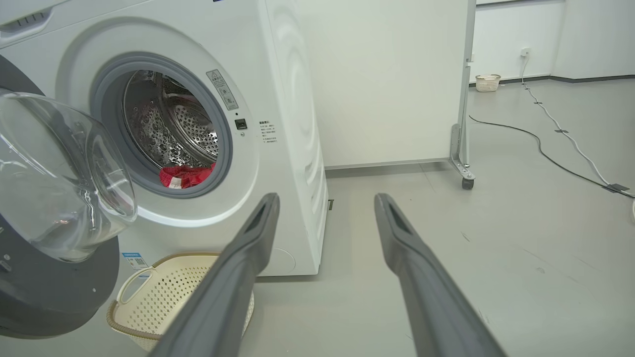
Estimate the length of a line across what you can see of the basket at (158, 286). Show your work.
Actual span ≈ 23.6 cm
Opposite edges: (125, 334), (182, 253)
Apparent span = √((182 - 125)² + (334 - 253)²) = 99 px
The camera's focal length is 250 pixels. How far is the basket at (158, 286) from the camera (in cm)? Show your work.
Distance from the camera = focal length · actual span / apparent span = 250 · 23.6 / 99 = 59.6 cm
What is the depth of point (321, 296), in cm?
65.6
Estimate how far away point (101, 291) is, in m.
0.380
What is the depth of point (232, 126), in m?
0.508
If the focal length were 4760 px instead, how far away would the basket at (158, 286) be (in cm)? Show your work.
Distance from the camera = focal length · actual span / apparent span = 4760 · 23.6 / 99 = 1134.7 cm
